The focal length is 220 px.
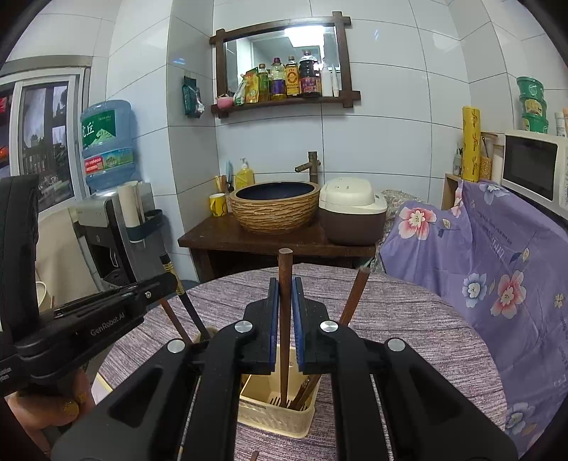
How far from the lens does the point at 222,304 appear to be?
0.474 meters

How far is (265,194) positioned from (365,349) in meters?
0.998

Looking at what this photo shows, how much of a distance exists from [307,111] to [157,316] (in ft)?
3.434

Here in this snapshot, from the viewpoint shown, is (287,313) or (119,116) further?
(119,116)

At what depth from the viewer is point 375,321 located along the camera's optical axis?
38.7 centimetres

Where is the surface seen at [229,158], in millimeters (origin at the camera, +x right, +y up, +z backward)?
(-306, 391, -1147)

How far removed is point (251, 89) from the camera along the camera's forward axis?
89.7cm

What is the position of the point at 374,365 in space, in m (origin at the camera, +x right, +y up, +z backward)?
(0.033, -0.050, -0.064)

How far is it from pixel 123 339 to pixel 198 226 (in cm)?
68.4

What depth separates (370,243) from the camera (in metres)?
0.688

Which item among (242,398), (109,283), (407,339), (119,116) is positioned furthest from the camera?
(109,283)

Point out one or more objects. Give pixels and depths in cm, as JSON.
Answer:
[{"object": "round purple counter", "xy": [408, 319], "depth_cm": 37.1}, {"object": "cream utensil holder", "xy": [273, 408], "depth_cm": 13.7}, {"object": "brown chopstick", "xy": [285, 270], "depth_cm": 12.2}]

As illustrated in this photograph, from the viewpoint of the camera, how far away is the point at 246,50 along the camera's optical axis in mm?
887

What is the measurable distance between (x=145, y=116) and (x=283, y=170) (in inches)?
29.46

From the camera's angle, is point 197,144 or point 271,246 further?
point 197,144

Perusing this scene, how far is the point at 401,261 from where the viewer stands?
63.6cm

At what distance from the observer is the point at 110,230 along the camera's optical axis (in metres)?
0.650

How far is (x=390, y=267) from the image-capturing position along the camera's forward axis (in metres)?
0.655
